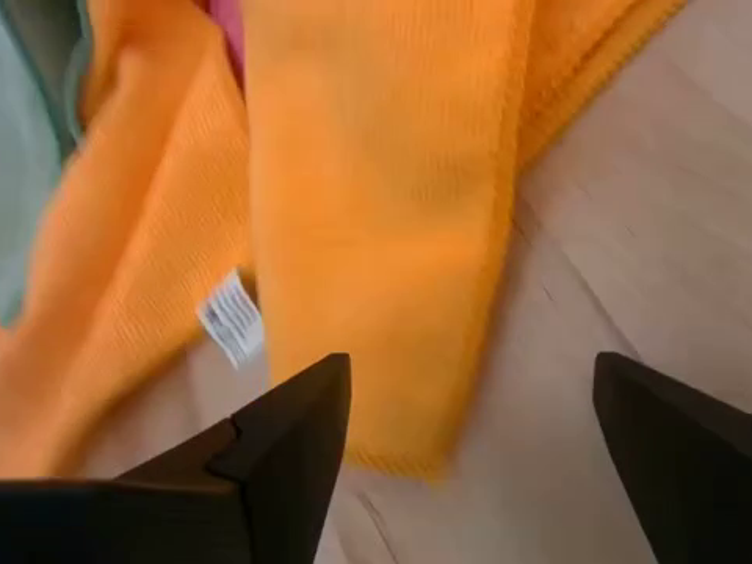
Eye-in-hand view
Input: The orange towel at 403,91 stays put; if you carried the small white tag there, would you move it right or left across the image?
(a) right
(b) left
Output: (a) right
Input: As the frame is displayed, does the small white tag sit down or up from the orange towel at 403,91?
(a) down
(b) up
Output: (a) down
